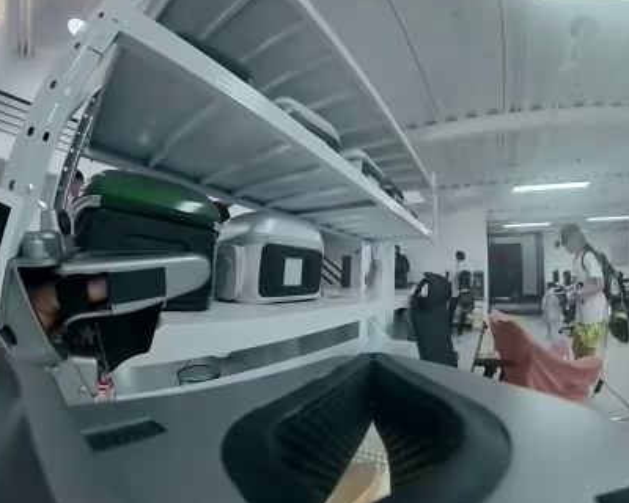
What's the camera-distance offset of the point at column 521, row 244 beyond the point at column 530, row 384 (cm)? Tell me briefly. Roughly 284 cm.
Between the point at column 434, row 252 and the point at column 486, row 96, which is at greater depth? Tell me briefly. Looks like the point at column 434, row 252.
Distance between the point at column 521, row 244 and the point at column 459, row 88 please
Give it in cm. Tell me briefly. That's roughly 394 cm.
Work out how far the point at column 459, row 88 is from the camera's viewpoint. Give it in cm. Tell me briefly. 164 cm from the camera.
What's the distance from my viewpoint to the point at column 169, row 315 (cm)? Tell me briefly. 39 cm or so.
